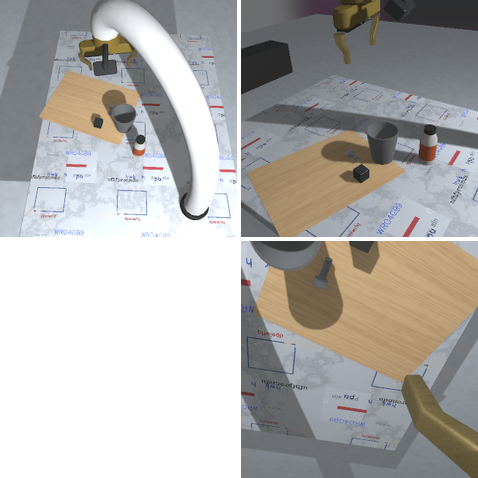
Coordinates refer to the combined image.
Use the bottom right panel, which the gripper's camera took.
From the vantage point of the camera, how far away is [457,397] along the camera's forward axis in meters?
1.58

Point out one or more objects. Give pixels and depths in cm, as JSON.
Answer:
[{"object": "bolt", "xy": [323, 274], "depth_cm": 36.8}]

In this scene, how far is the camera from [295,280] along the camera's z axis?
385 mm

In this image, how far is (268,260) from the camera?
11.01 inches

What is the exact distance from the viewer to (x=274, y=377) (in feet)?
1.67

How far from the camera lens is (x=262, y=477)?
83.44 inches

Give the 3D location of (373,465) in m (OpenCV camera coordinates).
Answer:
(0.100, 0.867, 2.026)

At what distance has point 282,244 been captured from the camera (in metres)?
0.32

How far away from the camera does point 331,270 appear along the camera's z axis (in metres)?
0.38

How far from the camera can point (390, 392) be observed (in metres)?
0.55

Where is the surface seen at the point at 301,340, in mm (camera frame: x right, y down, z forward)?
(-115, -37, 456)
